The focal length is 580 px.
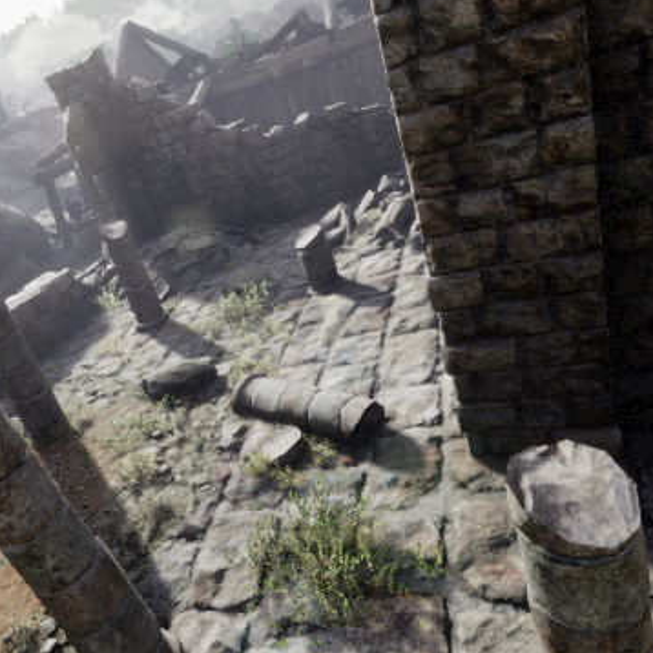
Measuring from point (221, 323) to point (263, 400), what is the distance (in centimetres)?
364

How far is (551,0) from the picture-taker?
3936 mm

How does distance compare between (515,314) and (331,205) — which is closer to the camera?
(515,314)

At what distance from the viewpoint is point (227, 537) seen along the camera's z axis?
6227mm

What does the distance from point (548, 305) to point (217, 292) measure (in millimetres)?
8454

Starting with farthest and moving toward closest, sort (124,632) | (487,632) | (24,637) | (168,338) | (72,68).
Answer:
(72,68), (168,338), (24,637), (487,632), (124,632)

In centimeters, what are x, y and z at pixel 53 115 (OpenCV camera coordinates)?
(-1788, -1389, 3537)

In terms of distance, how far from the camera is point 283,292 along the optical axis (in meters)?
11.4

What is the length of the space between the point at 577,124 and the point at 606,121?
17.1 inches

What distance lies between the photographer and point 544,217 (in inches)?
188

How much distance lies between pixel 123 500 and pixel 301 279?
589 centimetres

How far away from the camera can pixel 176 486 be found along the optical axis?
7.08 meters

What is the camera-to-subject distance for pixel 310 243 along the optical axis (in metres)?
10.3

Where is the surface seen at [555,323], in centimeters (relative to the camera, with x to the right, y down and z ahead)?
(189, -5, 527)

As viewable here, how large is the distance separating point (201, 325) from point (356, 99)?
12.0 meters

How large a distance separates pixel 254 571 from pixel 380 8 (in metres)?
4.93

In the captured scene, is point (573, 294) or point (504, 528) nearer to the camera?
point (573, 294)

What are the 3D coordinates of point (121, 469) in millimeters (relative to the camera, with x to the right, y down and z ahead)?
(-2699, 1849, 7436)

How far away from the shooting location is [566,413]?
579cm

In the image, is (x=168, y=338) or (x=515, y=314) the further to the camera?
(x=168, y=338)

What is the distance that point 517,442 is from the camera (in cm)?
611

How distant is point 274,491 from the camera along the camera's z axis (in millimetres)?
6642

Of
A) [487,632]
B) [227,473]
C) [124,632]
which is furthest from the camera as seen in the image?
[227,473]
